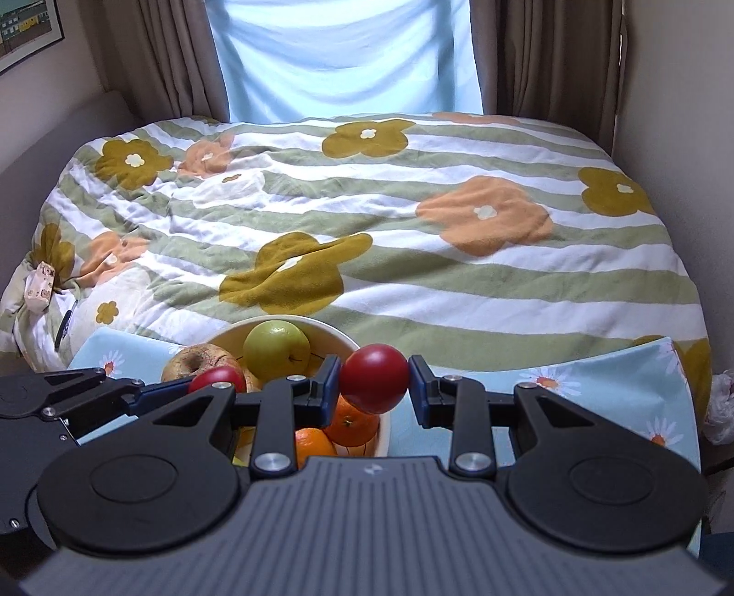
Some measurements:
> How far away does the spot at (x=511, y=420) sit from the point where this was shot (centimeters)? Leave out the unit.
8.5
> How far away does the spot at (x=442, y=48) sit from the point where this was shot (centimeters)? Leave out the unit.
111.5
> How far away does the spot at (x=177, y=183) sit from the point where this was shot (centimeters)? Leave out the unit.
98.8
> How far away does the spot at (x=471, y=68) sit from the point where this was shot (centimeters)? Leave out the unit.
116.3
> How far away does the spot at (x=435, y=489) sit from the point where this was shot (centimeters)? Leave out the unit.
5.0
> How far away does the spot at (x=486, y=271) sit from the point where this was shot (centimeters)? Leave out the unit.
58.7
